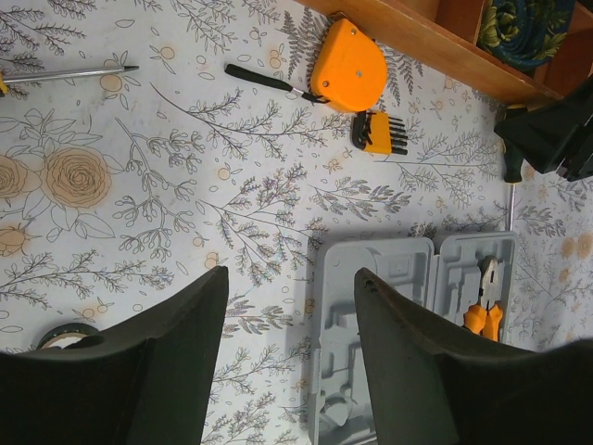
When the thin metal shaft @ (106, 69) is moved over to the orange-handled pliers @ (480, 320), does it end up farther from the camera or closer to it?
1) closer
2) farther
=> 2
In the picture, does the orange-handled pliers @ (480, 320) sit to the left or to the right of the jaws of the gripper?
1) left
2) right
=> 2
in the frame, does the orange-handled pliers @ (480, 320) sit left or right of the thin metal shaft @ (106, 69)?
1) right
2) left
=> 1
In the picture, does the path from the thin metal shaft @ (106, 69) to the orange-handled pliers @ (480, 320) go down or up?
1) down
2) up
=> 1
